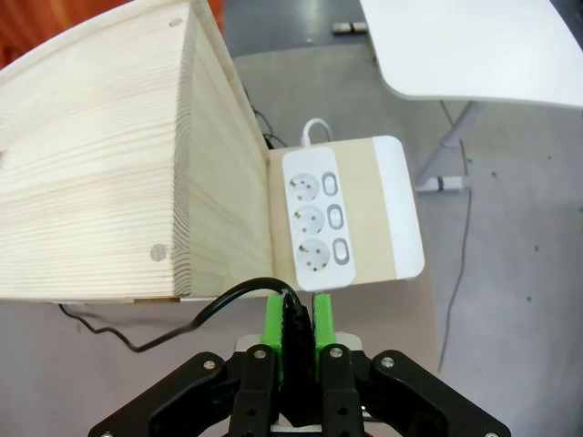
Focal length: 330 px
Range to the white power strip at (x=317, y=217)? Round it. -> 0.39m
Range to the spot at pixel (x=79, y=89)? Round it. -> 0.17m
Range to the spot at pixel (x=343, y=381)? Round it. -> 0.09m
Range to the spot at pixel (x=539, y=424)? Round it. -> 1.07m
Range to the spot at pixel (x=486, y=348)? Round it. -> 1.20m
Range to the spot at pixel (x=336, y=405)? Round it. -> 0.08m
